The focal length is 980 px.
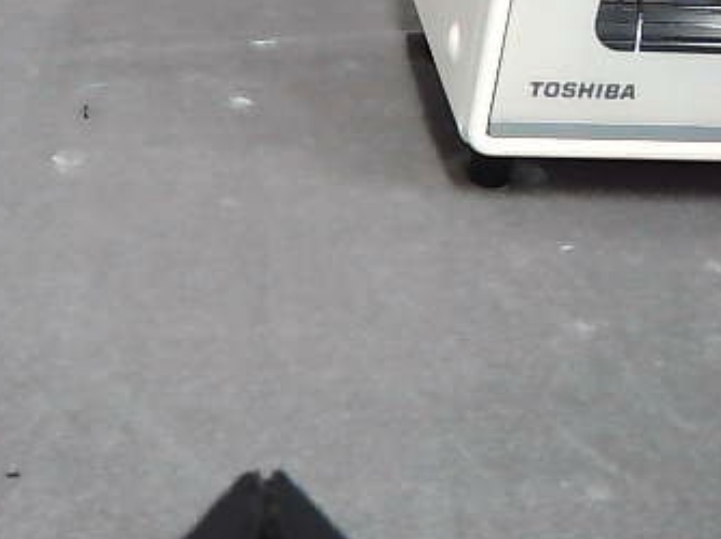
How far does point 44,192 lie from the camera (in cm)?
39.2

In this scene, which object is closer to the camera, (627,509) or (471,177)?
(627,509)

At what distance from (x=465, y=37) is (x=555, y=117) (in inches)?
1.93

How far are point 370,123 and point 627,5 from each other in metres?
0.14

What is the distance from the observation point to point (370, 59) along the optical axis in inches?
21.12

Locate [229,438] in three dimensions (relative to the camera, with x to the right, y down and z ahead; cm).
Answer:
(-3.8, 5.0, 28.6)

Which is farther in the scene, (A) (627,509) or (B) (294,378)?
(B) (294,378)

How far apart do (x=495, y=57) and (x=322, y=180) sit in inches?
3.50

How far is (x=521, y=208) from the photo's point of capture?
1.361 feet

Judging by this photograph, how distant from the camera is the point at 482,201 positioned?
1.370 ft

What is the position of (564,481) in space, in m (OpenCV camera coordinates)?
(0.058, 0.061, 0.285)

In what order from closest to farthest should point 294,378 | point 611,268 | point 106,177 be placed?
point 294,378 → point 611,268 → point 106,177

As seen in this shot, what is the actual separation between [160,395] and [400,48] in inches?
12.26

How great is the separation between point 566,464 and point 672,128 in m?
0.17

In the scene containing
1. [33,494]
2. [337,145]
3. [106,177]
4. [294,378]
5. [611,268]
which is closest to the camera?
[33,494]

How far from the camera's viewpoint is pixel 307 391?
1.006 feet

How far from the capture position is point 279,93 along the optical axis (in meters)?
0.49

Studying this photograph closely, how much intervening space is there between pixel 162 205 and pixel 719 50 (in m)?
0.22

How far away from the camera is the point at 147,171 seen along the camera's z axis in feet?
1.36

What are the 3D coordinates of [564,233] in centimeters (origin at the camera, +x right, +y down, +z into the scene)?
(8.0, -1.4, 40.1)

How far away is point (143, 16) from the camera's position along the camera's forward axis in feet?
1.86

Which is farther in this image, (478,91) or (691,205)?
(691,205)

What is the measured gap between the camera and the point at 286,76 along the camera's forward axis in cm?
50.9
